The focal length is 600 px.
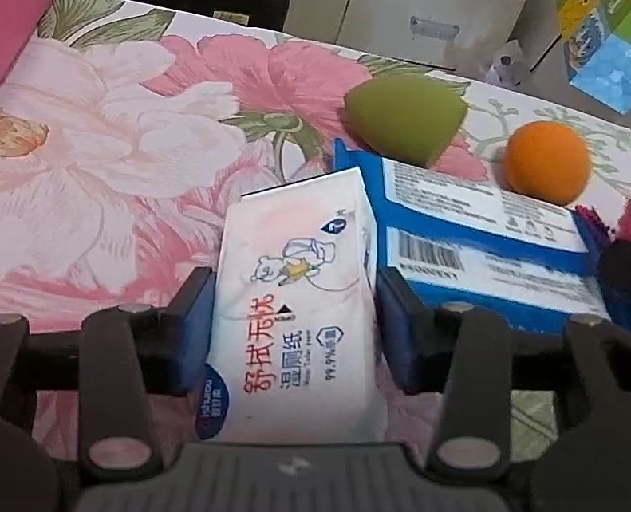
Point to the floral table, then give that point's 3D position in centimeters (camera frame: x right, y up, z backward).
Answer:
(92, 161), at (-8.2, 3.3, -20.6)

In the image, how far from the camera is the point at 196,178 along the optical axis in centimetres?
21.9

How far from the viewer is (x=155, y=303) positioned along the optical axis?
0.177 meters

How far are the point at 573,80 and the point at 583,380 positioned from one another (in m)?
0.711

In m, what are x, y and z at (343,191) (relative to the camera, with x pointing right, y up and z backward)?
(0.008, 0.017, -0.160)

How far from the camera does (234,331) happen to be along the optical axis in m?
0.137

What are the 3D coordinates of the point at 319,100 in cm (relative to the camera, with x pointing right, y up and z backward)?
(0.2, 7.5, -27.9)

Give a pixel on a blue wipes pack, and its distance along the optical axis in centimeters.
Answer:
(475, 241), 21.4 centimeters

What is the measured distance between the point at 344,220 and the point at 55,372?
0.282 feet

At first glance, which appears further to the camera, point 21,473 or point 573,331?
point 573,331

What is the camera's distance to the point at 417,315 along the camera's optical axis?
121mm

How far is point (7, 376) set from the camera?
0.247 ft

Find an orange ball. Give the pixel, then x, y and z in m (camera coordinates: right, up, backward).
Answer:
(547, 161), at (0.105, 0.040, -0.254)

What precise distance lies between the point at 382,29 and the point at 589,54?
1.472ft

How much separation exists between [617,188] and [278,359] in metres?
0.262

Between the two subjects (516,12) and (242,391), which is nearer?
(242,391)

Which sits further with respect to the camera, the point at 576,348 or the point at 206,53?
the point at 206,53

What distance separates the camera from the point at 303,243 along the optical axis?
15.2 centimetres

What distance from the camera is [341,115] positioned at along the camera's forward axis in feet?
0.906

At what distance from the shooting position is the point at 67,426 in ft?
0.458

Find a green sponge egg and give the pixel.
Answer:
(404, 117)
